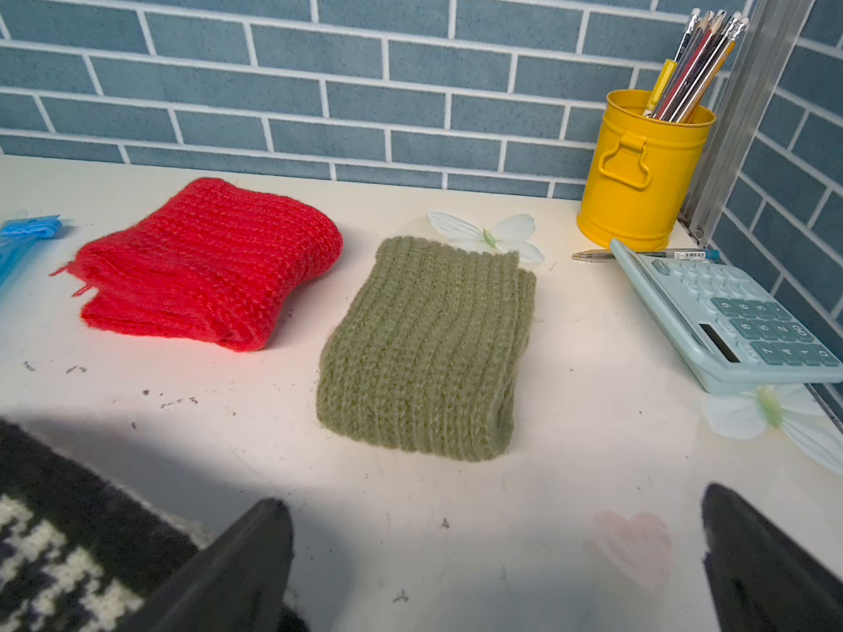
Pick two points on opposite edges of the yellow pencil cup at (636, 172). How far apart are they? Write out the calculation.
True size ≈ 8.7 cm
Endpoints: (592, 160), (688, 186)
Size in the image = √((688 - 592)² + (186 - 160)²) = 99 px
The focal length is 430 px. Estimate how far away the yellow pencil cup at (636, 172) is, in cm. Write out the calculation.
Depth = focal length × true size / size in the image = 430 × 8.7 / 99 = 37.8 cm
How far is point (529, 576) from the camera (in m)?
0.188
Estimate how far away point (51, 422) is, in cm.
21.4
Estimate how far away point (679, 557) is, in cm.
20.1
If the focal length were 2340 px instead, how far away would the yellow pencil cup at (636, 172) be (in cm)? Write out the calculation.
Depth = focal length × true size / size in the image = 2340 × 8.7 / 99 = 205.6 cm
